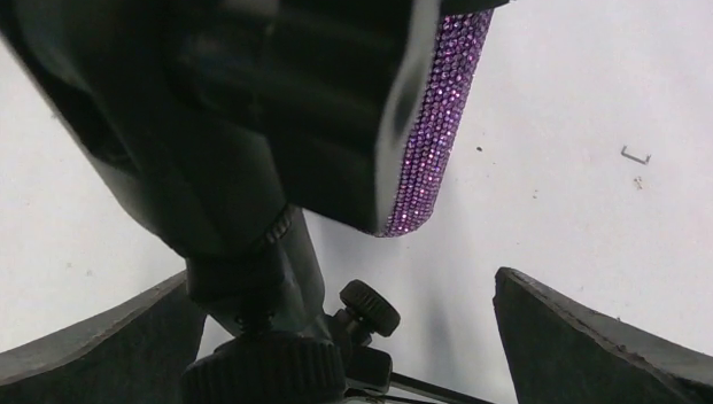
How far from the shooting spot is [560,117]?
0.276 meters

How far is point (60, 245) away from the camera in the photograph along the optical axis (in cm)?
25.1

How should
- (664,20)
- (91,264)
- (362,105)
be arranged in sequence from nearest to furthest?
(362,105) → (91,264) → (664,20)

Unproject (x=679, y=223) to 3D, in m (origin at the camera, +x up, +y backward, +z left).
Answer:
(-0.010, -0.238, -0.156)

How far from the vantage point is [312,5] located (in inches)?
1.46

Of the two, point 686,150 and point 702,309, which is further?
point 686,150

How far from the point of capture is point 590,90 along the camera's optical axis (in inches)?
11.25

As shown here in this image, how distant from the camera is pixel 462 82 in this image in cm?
13.3

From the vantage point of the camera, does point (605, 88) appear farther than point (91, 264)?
Yes

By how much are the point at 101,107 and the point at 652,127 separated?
0.959 feet

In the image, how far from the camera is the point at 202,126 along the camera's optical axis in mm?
46

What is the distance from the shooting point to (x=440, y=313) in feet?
0.727

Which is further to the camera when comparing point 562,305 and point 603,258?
point 603,258

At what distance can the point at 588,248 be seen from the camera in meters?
0.234

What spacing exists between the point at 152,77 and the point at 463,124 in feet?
0.822

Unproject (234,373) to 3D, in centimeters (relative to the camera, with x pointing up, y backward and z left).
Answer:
(-2.4, -6.6, 1.7)

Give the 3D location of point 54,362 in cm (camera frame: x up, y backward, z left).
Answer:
(-2.6, -7.8, 4.9)

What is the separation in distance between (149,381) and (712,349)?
22.2 cm

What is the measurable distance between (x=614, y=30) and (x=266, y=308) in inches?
12.55

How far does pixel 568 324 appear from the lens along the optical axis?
10.0cm

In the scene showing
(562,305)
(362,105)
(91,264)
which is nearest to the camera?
(362,105)

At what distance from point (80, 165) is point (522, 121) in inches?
9.84

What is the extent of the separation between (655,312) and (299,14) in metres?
0.233
